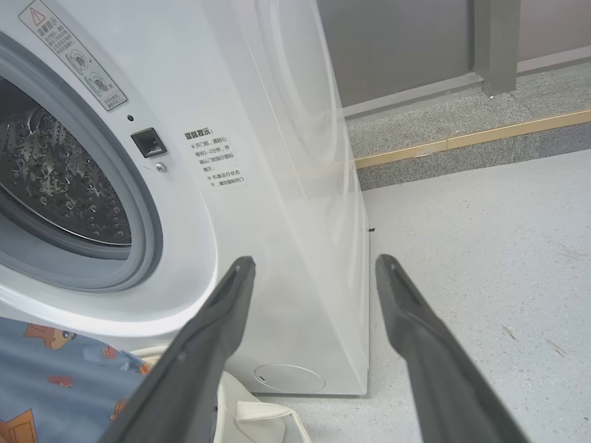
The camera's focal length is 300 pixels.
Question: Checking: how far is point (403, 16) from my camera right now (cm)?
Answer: 97 centimetres

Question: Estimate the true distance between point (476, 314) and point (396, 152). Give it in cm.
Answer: 53 centimetres

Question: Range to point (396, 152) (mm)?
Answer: 918 millimetres

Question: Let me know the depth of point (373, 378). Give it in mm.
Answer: 530 millimetres

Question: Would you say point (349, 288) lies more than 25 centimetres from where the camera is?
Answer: Yes

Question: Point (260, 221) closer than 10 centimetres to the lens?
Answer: No

